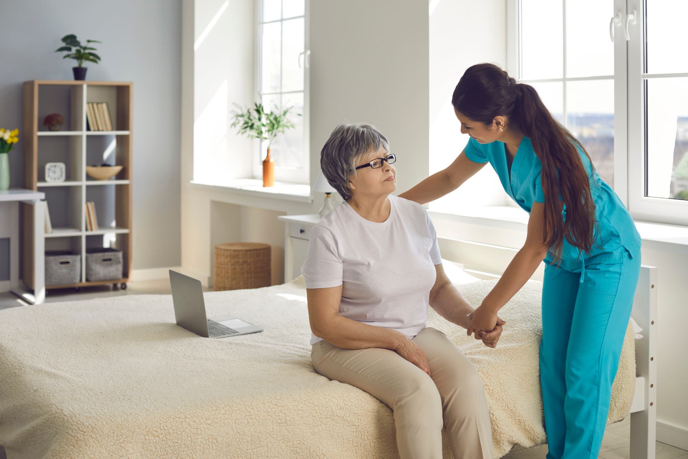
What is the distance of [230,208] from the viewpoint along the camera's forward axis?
18.2 ft

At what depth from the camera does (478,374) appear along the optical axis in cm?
188

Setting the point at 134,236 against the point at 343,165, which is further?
the point at 134,236

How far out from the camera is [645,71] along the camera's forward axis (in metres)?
2.92

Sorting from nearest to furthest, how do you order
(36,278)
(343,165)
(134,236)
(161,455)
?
(161,455) → (343,165) → (36,278) → (134,236)

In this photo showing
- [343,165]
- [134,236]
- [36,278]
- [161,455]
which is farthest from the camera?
[134,236]

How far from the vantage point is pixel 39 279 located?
470 cm

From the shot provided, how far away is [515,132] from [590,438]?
88 cm

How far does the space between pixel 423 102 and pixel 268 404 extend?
6.98 feet

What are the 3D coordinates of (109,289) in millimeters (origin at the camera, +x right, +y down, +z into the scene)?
(-1765, 450, 5254)

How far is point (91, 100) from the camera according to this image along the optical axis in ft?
17.2

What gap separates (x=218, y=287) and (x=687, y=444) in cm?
318

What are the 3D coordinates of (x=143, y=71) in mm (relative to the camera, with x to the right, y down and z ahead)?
(-1593, -1254, 5539)

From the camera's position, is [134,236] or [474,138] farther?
[134,236]

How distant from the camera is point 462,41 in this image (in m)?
3.48

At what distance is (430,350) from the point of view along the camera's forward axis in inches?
74.2

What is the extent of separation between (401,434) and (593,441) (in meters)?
0.63

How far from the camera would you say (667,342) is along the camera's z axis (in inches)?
100

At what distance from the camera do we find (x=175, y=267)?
5.82 metres

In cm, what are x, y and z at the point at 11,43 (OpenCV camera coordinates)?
(-239, -134, 501)

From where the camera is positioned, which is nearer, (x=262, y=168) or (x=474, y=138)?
(x=474, y=138)

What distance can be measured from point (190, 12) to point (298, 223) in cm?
259

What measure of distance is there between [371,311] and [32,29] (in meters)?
4.30
